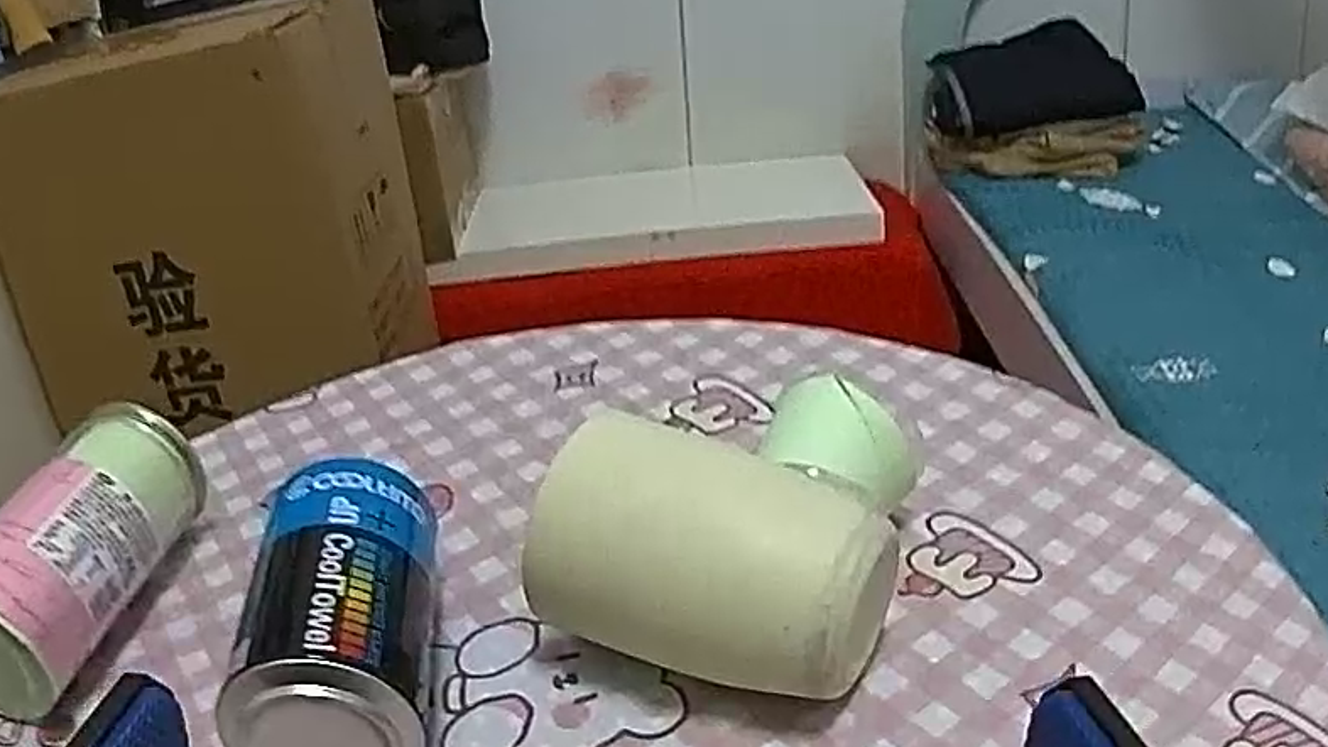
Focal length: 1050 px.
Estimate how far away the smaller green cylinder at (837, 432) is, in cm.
39.6
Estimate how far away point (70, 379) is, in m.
1.191
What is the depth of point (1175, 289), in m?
1.121
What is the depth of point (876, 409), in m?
0.375
